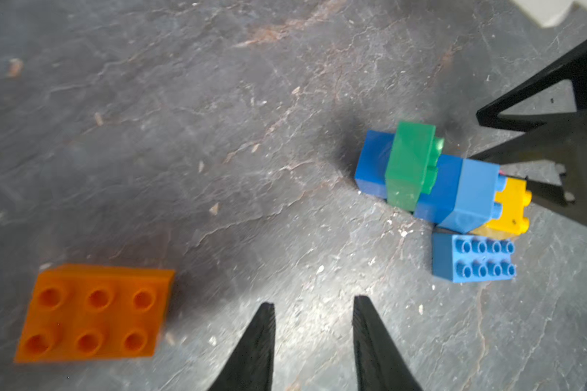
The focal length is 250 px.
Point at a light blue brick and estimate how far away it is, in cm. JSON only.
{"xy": [470, 258], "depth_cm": 18.0}
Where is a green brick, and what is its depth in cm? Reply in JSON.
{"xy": [411, 170], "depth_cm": 13.2}
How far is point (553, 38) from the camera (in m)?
0.293
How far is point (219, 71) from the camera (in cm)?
15.1
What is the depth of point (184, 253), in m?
0.135
